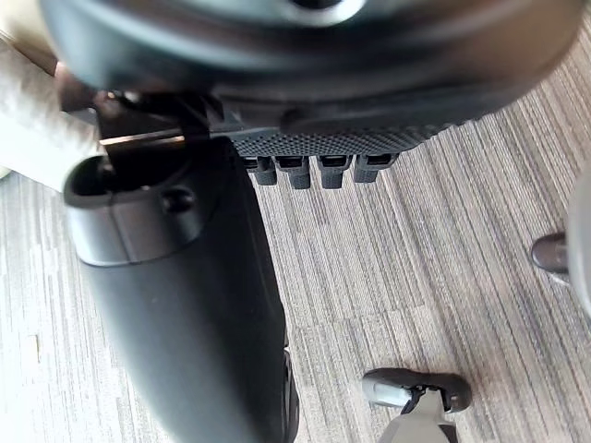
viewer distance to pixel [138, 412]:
32.4 inches
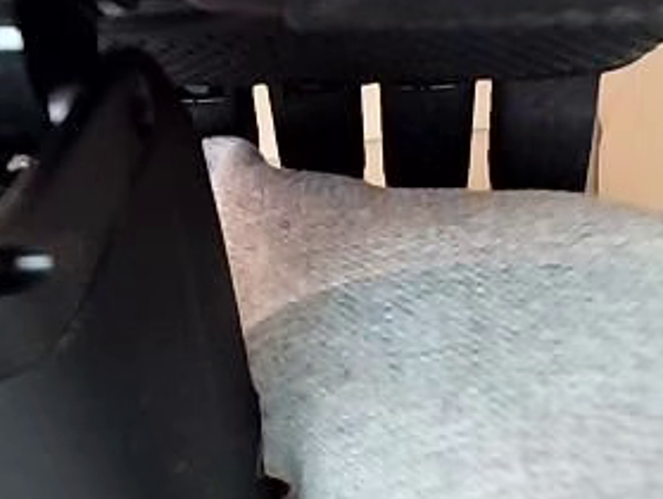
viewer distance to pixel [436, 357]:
3.1 inches
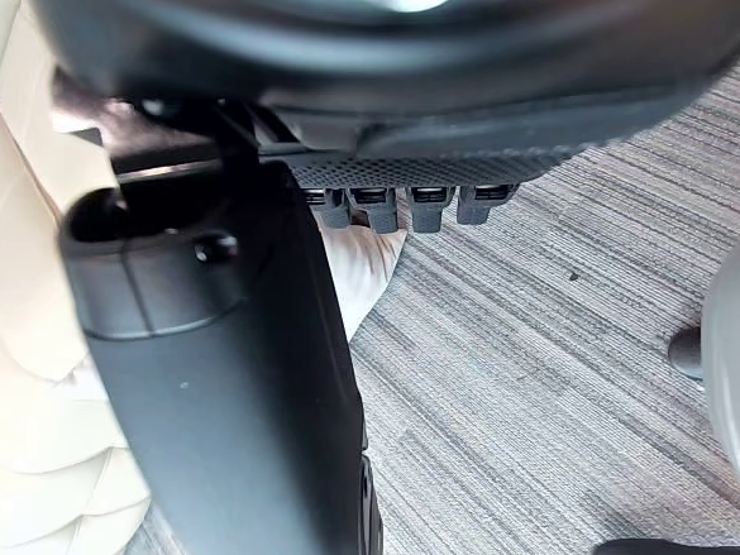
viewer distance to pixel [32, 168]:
24.2 inches
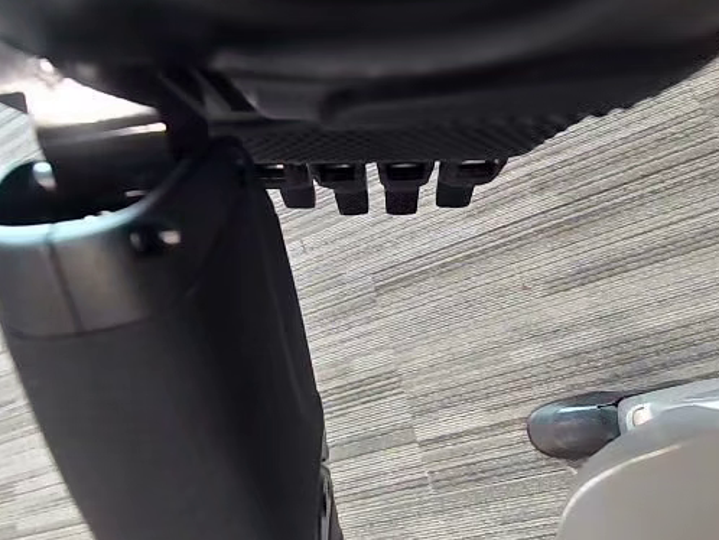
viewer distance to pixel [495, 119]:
2.4 inches
